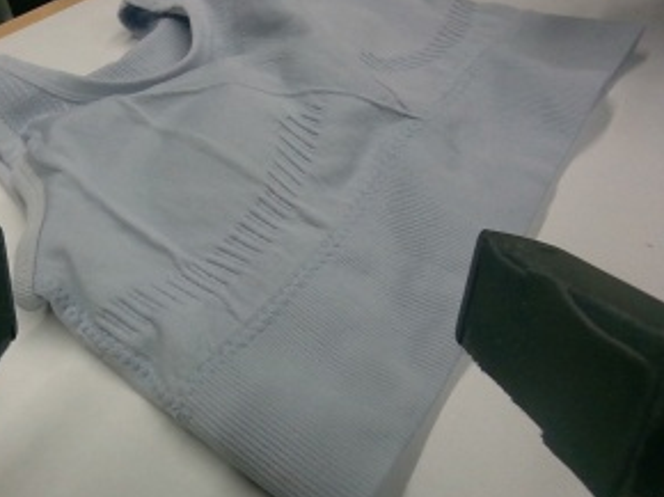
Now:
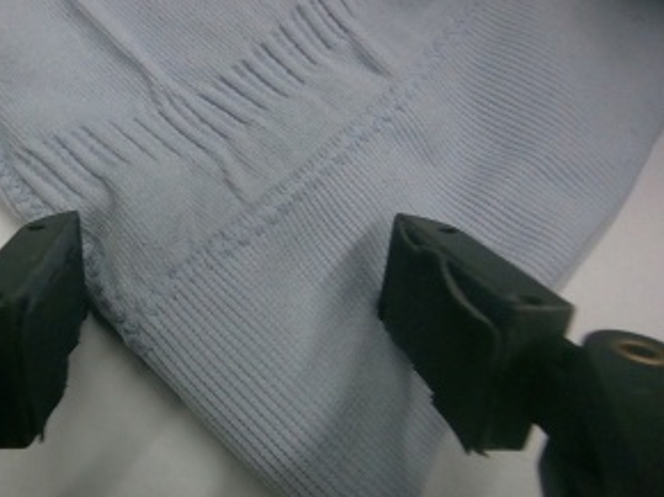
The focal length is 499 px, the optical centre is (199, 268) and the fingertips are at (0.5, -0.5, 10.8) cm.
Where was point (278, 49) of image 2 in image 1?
[251, 224]
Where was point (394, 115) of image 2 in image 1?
[334, 251]
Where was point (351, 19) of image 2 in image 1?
[295, 199]
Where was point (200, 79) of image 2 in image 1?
[205, 250]
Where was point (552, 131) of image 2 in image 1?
[445, 241]
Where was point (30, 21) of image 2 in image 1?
[100, 235]
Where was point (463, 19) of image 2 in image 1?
[372, 184]
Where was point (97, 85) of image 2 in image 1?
[142, 265]
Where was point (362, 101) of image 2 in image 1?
[311, 246]
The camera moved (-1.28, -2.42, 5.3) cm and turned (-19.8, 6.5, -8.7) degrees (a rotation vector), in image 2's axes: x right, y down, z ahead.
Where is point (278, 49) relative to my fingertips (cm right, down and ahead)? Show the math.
In image 1: (251, 224)
Lens distortion: small
Corrected for the turn = (251, 224) rotated by (19.8, -6.5, 8.7) degrees = (217, 44)
Parallax in x = 217 − 278 = -61 px
Pixels from centre = 217 − 199 = 18 px
Depth = (focal length × move right − pixels from centre × move ahead) ÷ parallax = (499 × (-1.28) − 18 × 5.3) ÷ (-61) = (-638.72 − 95.4) ÷ (-61) = -734.12 ÷ (-61) = 12.0 cm
Right of the camera = (x − centre x) × depth ÷ focal length = (278 − 199) × 12.0 ÷ 499 = 1.9 cm
Down from the camera = (y − centre y) × depth ÷ focal length = (49 − 268) × 12.0 ÷ 499 = -5.3 cm
Offset = (right, down, depth) − fingertips = (1.9, -5.3, 12.0) − (0.5, -0.5, 10.8) = (1.4, -4.8, 1.2) cm
Would closing now pinch that exact spot? no
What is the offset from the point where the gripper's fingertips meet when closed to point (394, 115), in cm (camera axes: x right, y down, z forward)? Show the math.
In image 1: (334, 251)
Lens distortion: small
Corrected for the turn = (334, 251) rotated by (19.8, -6.5, 8.7) degrees = (296, 90)
Parallax in x = 296 − 394 = -98 px
Pixels from centre = 296 − 199 = 97 px
Depth = (focal length × move right − pixels from centre × move ahead) ÷ parallax = (499 × (-1.28) − 97 × 5.3) ÷ (-98) = (-638.72 − 514.1) ÷ (-98) = -1152.82 ÷ (-98) = 11.8 cm
Right of the camera = (x − centre x) × depth ÷ focal length = (394 − 199) × 11.8 ÷ 499 = 4.6 cm
Down from the camera = (y − centre y) × depth ÷ focal length = (115 − 268) × 11.8 ÷ 499 = -3.6 cm
Offset = (right, down, depth) − fingertips = (4.6, -3.6, 11.8) − (0.5, -0.5, 10.8) = (4.1, -3.1, 1.0) cm
Would closing now pinch that exact spot? no
